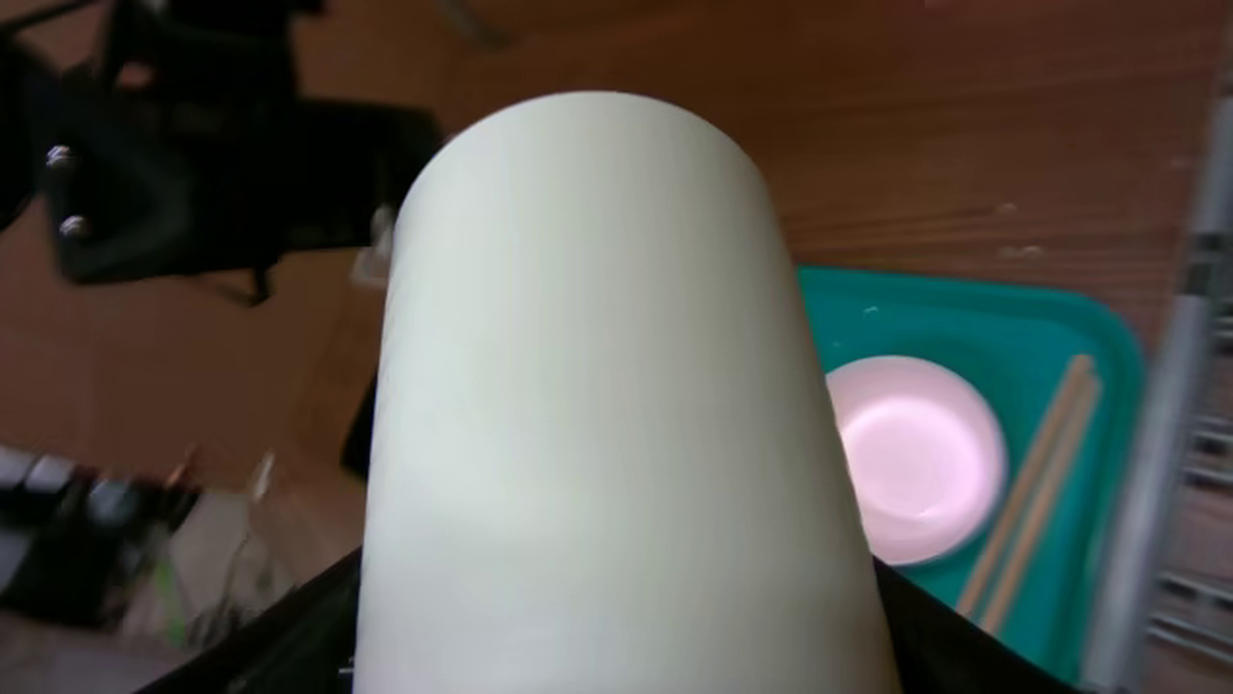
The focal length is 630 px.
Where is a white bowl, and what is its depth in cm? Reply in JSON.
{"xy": [914, 415], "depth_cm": 37.9}
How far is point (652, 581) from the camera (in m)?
0.06
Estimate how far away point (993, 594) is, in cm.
34.1
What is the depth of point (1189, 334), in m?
0.32
